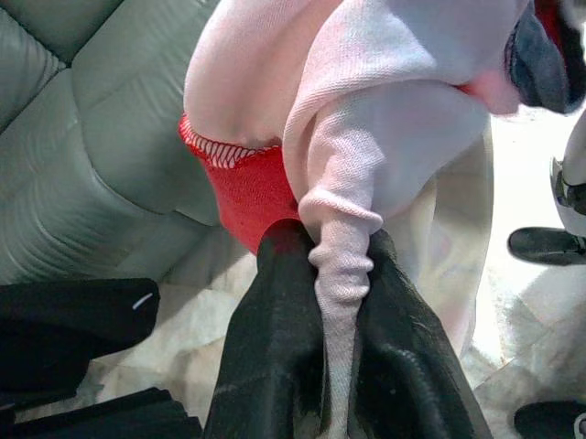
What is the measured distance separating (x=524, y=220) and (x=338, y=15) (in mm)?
762

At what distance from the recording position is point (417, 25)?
0.216 feet

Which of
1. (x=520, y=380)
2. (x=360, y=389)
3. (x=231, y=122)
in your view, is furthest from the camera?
(x=520, y=380)

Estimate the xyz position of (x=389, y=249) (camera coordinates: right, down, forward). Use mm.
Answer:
(19, 6, 74)

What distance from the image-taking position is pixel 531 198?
0.704m

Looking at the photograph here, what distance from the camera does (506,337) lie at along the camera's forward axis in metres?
0.649

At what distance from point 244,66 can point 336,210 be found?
41mm

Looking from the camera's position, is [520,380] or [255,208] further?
[520,380]

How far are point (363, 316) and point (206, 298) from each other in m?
0.937

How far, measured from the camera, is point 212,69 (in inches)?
3.42

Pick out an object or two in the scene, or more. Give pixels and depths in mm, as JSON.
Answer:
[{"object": "cloth", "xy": [341, 229], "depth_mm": 66}]

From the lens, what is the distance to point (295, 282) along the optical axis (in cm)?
6.6

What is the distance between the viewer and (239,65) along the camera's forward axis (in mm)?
83

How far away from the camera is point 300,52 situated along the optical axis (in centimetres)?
7.7

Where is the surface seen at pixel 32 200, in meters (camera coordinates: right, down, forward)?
(-0.491, -0.032, 0.682)

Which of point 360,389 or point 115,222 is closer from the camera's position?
point 360,389

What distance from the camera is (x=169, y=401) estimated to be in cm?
74.7

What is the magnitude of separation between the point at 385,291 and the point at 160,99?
648 mm
